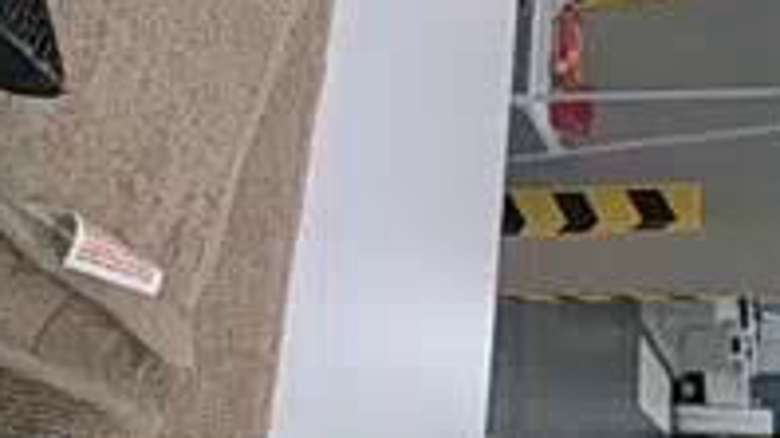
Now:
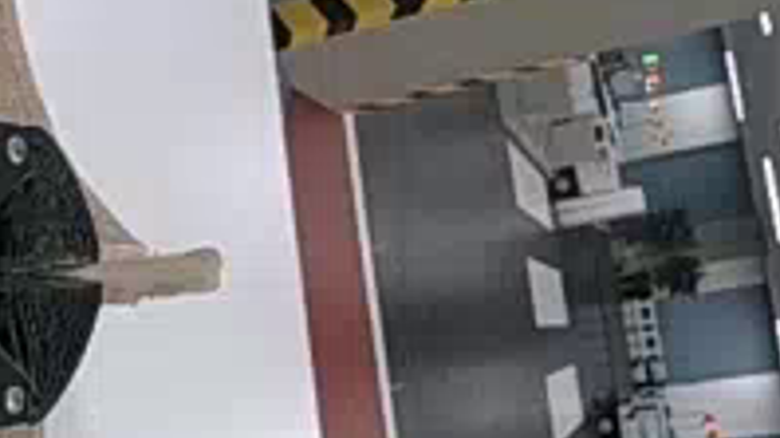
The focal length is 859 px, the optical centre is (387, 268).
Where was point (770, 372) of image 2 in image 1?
out of view
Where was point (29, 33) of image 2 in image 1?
out of view
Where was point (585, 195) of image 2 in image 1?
[709, 404]
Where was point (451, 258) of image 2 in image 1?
out of view
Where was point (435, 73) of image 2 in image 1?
[589, 284]
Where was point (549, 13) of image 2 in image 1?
[719, 256]
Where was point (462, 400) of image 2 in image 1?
out of view
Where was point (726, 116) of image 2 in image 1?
out of view
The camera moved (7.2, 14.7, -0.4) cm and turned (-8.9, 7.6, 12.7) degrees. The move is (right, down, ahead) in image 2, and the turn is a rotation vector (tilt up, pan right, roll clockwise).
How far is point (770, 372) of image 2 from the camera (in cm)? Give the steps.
In image 1: out of view, so can't triangulate
Estimated depth ≈ 1151.3 cm
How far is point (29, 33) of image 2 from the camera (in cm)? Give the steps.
In image 1: out of view, so can't triangulate
Estimated depth ≈ 32.8 cm
